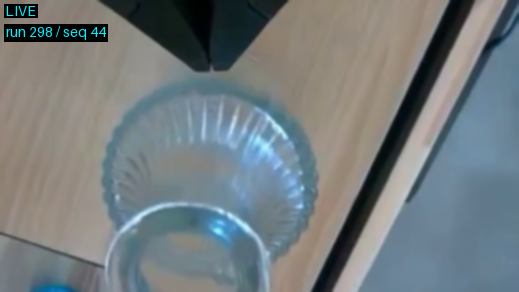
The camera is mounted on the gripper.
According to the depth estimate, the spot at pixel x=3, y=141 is 19 cm from the camera.
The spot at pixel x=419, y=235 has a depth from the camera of 121 cm.
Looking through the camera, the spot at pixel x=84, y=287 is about 27 cm away.
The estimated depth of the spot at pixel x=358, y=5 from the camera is 17 cm.
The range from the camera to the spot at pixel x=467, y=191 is 117 cm.
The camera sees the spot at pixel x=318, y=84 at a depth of 18 cm.
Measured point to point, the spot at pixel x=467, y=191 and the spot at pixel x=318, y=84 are 114 cm apart.
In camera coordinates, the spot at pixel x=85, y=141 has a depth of 19 cm.
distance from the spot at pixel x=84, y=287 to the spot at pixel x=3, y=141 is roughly 12 cm
